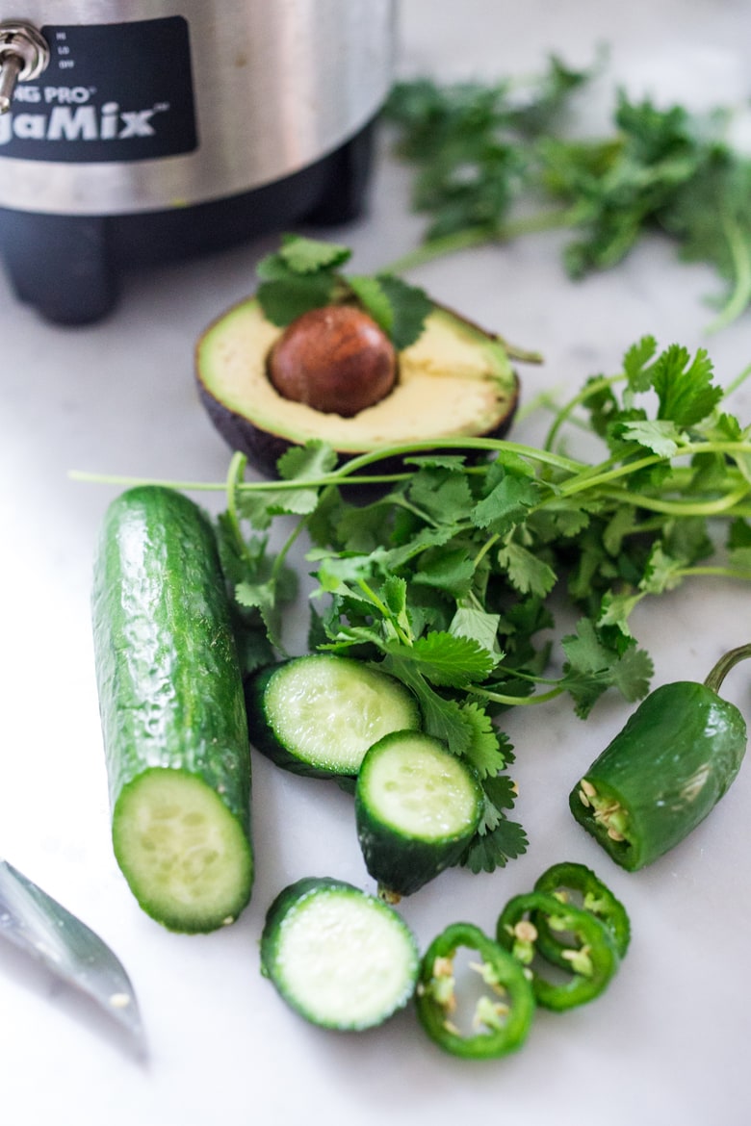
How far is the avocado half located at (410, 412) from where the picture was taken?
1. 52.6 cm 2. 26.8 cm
1.
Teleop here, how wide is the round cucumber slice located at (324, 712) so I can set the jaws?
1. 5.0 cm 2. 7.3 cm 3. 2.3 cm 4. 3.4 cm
4.
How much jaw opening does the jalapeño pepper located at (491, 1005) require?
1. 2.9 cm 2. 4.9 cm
1.
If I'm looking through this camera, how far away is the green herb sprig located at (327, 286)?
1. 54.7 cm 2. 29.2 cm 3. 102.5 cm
1.
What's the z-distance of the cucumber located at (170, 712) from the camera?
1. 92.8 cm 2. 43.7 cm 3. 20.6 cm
2.
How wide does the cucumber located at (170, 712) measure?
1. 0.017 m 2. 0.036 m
2.
